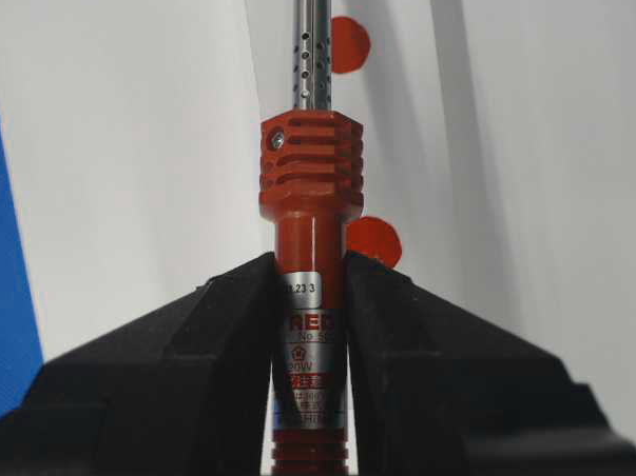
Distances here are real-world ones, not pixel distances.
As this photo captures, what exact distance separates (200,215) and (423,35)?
89mm

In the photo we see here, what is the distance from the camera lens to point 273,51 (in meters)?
0.203

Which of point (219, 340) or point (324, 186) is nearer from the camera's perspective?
point (219, 340)

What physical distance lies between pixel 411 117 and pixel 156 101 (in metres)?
0.082

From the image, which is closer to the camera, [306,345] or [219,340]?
[219,340]

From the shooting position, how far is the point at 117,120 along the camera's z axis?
0.221 m

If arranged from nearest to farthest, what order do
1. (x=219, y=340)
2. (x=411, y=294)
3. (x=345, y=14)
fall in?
1. (x=219, y=340)
2. (x=411, y=294)
3. (x=345, y=14)

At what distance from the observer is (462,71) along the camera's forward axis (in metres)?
0.221

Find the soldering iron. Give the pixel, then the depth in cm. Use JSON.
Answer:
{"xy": [309, 198], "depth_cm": 14.9}

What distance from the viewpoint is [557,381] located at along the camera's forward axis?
0.253ft

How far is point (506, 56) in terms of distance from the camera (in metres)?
0.221

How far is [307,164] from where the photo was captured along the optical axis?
151mm

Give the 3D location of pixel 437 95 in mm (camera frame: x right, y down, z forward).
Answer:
(35, -43, 205)

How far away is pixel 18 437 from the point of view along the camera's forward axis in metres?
0.068

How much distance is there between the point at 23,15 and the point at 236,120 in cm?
7.6

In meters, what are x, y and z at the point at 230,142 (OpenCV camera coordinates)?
(-0.028, -0.031, 0.221)

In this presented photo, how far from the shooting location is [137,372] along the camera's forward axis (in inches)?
3.11

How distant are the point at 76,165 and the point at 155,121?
0.029 m
